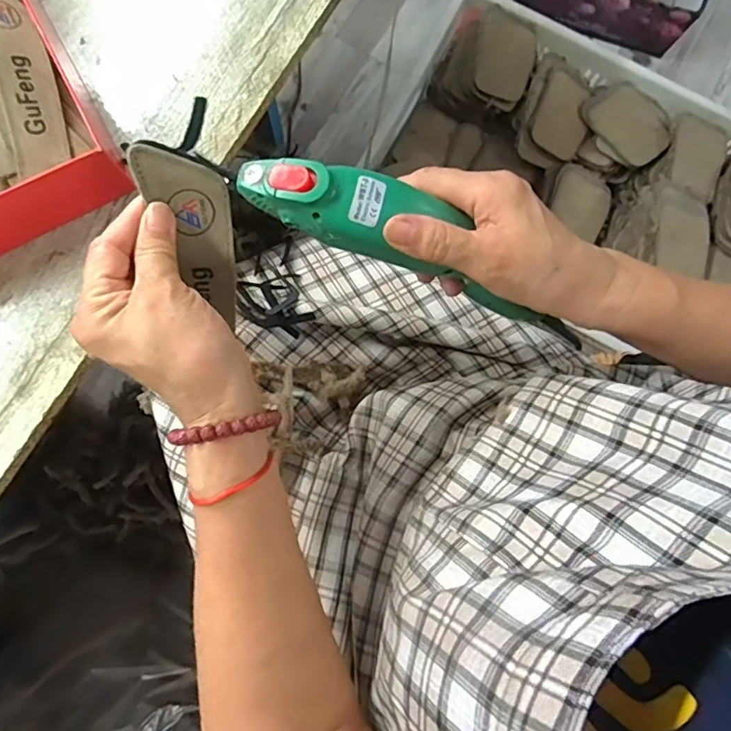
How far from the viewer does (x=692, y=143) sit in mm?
787

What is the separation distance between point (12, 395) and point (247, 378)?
220mm

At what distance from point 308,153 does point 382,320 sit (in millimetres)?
680

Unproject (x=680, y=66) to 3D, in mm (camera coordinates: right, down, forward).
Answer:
(626, -596, 1038)

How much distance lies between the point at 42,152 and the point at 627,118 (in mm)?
797

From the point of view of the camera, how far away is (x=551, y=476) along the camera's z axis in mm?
279

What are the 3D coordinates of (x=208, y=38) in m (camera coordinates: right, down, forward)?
(-0.130, -0.270, 0.425)

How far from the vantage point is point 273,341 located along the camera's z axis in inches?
17.28

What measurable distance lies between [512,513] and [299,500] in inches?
7.68

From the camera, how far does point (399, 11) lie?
1.036m

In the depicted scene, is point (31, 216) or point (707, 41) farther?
point (707, 41)

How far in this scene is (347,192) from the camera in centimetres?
27.3

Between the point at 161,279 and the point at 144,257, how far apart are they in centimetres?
2.1

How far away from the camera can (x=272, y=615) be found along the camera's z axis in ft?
0.911

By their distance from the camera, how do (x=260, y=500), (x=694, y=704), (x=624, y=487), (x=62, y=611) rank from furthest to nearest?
(x=62, y=611) > (x=260, y=500) > (x=624, y=487) > (x=694, y=704)

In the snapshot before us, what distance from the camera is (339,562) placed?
407mm

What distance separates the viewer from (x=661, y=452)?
253mm

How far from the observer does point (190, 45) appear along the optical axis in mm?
425

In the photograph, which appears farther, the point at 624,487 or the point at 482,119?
the point at 482,119

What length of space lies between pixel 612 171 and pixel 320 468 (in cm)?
70.4

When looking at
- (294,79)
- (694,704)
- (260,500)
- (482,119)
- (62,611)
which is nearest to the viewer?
(694,704)

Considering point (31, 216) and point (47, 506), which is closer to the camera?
point (31, 216)

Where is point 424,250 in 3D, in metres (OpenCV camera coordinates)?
(0.030, -0.060, 0.276)
